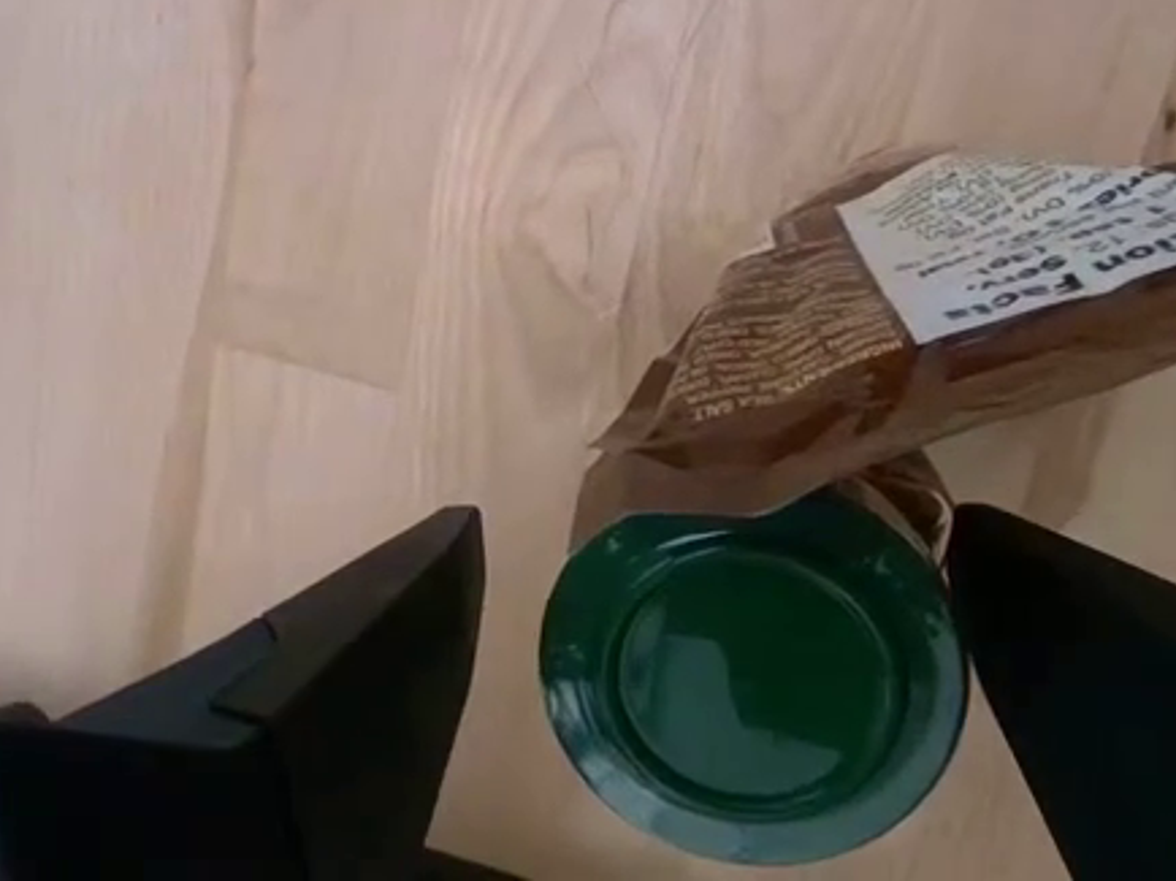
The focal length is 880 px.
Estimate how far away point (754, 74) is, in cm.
17.6
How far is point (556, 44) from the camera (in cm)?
18.0
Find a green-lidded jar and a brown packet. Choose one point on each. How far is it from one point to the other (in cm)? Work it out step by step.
Green-lidded jar: pixel (754, 679), depth ≈ 8.7 cm
Brown packet: pixel (974, 313), depth ≈ 8.3 cm
Gap across the image ≈ 4.1 cm
Depth gap = 8.7 - 8.3 = 0.4 cm
Straight-line distance = √(gap across the image² + depth gap²) = √(4.1² + 0.4²) = 4.1 cm
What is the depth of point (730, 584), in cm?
8.4
